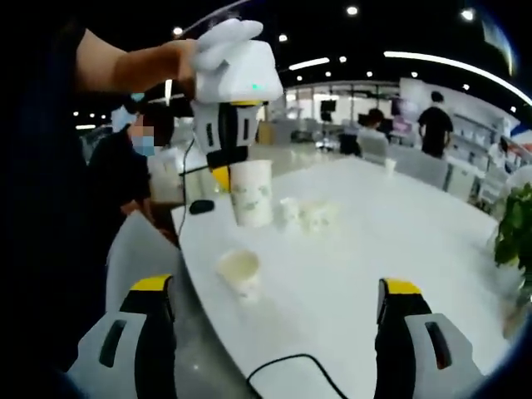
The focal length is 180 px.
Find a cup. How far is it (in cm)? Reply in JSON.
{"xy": [251, 193], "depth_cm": 29.7}
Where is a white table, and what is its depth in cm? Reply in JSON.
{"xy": [399, 241], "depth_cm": 38.4}
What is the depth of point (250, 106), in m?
0.24
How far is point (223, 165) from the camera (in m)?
0.27
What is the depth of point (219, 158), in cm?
26.6
